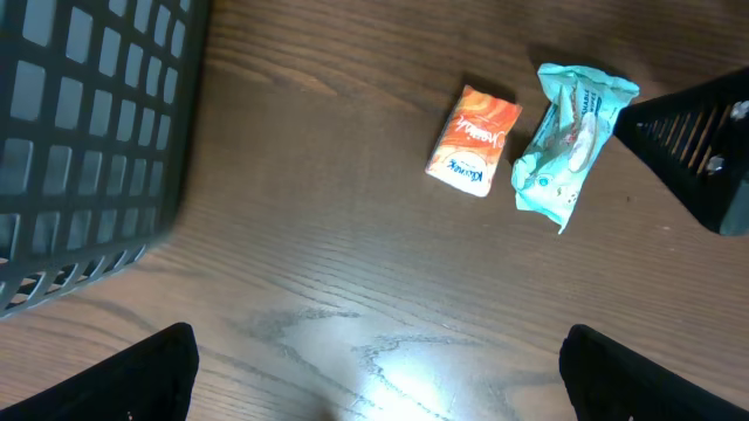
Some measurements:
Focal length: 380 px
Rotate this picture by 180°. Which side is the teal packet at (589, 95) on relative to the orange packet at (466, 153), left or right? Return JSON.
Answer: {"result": "left"}
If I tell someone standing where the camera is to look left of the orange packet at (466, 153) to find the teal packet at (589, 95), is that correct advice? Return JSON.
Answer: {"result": "no"}
